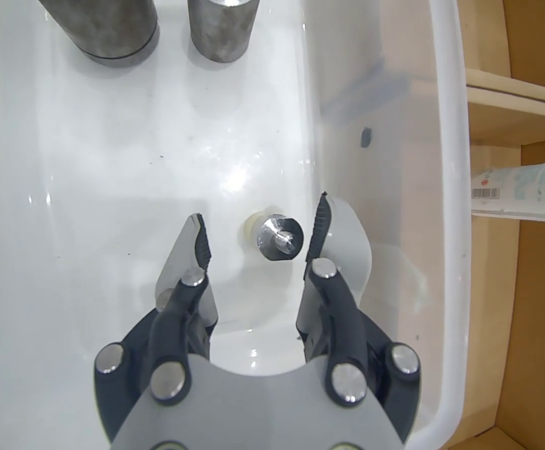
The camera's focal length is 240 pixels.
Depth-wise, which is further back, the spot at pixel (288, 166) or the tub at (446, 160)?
It would be the spot at pixel (288, 166).

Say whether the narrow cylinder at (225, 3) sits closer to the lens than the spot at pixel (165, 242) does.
Yes

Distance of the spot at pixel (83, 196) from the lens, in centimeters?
It's 14.1 cm away.

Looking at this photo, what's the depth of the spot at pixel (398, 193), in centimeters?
I'd say 10.8 cm.

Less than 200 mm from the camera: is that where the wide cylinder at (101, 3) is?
Yes

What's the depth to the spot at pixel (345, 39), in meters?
Close to 0.130 m.

